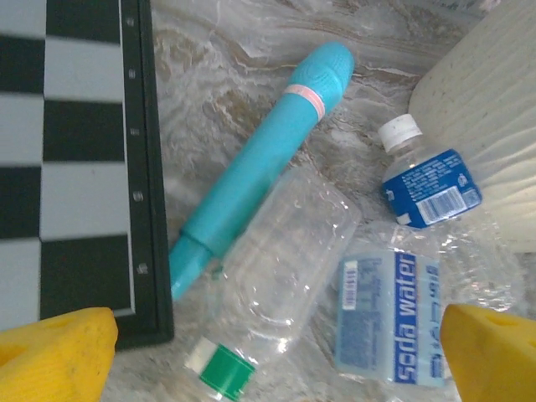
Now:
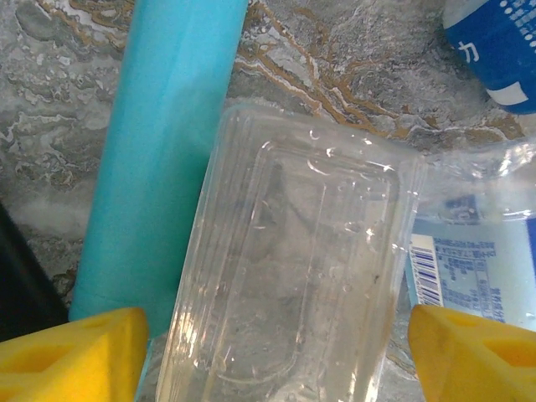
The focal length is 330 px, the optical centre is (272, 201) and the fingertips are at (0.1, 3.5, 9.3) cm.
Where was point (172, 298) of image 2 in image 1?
[232, 240]
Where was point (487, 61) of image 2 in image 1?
[396, 200]
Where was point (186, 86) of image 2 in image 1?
[275, 156]
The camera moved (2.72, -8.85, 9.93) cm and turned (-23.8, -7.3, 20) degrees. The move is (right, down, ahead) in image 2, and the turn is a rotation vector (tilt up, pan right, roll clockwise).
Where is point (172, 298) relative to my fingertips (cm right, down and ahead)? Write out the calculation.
In image 1: (232, 240)
Lens distortion: small
Without the rotation = (232, 240) rotated by (23.8, 7.3, -20) degrees = (265, 107)
Disparity in y = 107 - 298 = -191 px
Pixels from centre = 107 - 201 = -94 px
Depth = (focal length · move down - pixels from centre · move ahead) / disparity = (330 · (-8.85) - (-94) · 9.93) / (-191) = (-2920.5 - (-933.42)) / (-191) = -1987.08 / (-191) = 10.4 cm
Right of the camera = (x - centre x) · depth / focal length = (172 - 272) · 10.4 / 330 = -3.2 cm
Down from the camera = (y - centre y) · depth / focal length = (298 - 201) · 10.4 / 330 = 3.1 cm
Offset = (right, down, depth) - fingertips = (-3.2, 3.1, 10.4) - (0.1, 3.5, 9.3) = (-3.3, -0.4, 1.1) cm
Would closing now pinch that exact spot? maybe
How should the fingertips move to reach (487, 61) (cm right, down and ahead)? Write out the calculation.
In image 1: (396, 200)
Lens distortion: small
Without the rotation = (396, 200) rotated by (23.8, 7.3, -20) degrees = (430, -10)
Disparity in y = -10 - 61 = -71 px
Pixels from centre = -10 - 201 = -211 px
Depth = (focal length · move down - pixels from centre · move ahead) / disparity = (330 · (-8.85) - (-211) · 9.93) / (-71) = (-2920.5 - (-2095.23)) / (-71) = -825.27 / (-71) = 11.6 cm
Right of the camera ≈ 7.7 cm
Down from the camera ≈ -5.0 cm
Offset = (right, down, depth) - fingertips = (7.7, -5.0, 11.6) - (0.1, 3.5, 9.3) = (7.6, -8.5, 2.3) cm
Would closing now pinch that exact spot? no
